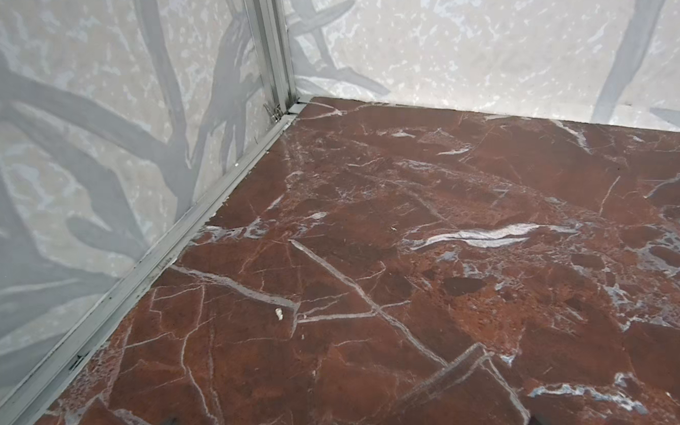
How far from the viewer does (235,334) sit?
0.692 feet

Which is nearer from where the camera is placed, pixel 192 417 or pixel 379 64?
pixel 192 417

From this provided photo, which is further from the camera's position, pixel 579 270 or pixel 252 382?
pixel 579 270

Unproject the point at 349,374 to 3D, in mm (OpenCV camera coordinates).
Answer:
(6, 85, 186)

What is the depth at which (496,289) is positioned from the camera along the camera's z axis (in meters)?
0.219

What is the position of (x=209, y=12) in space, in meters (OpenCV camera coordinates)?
(-0.133, -0.191, 0.378)

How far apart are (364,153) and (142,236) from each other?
0.744 ft

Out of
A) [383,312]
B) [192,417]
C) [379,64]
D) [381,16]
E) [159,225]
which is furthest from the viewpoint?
[379,64]

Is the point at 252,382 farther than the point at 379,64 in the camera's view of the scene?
No

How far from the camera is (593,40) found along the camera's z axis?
348 millimetres

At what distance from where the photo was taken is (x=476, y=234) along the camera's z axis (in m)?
0.255

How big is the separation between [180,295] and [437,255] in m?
0.181

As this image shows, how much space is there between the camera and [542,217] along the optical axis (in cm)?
26.2

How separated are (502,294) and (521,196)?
10.2 cm

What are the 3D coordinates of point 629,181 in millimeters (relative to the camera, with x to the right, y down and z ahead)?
(246, -24, 284)

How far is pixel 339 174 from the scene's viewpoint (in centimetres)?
32.6

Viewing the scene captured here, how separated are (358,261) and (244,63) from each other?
0.304m

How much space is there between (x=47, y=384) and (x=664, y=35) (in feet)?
1.940

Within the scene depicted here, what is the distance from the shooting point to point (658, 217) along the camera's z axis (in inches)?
9.94

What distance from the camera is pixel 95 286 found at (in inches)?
11.69

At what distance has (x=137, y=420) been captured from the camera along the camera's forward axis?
179mm

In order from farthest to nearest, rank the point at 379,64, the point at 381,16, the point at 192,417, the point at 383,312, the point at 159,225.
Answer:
the point at 379,64 > the point at 381,16 > the point at 159,225 > the point at 383,312 > the point at 192,417

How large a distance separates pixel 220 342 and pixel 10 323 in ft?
0.529
